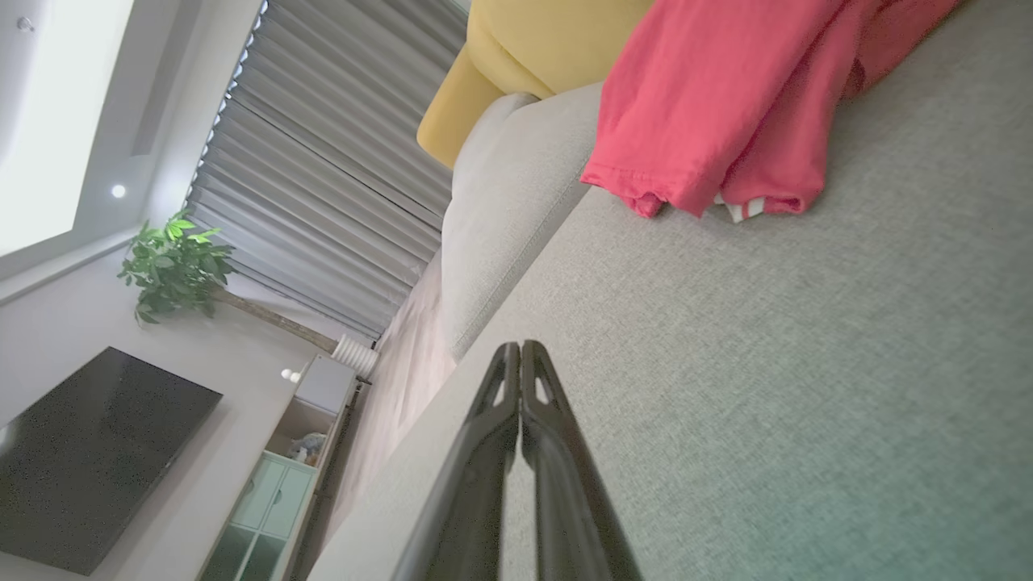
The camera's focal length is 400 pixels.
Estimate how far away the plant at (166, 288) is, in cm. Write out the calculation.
True size ≈ 78.0 cm
Edge pixels: (149, 323), (198, 227)
Size in the image = √((198 - 149)² + (323 - 227)²) = 108 px
Depth = focal length × true size / size in the image = 400 × 78.0 / 108 = 288.9 cm
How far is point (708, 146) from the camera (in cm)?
17.4
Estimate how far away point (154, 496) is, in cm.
197.1
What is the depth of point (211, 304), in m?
3.133
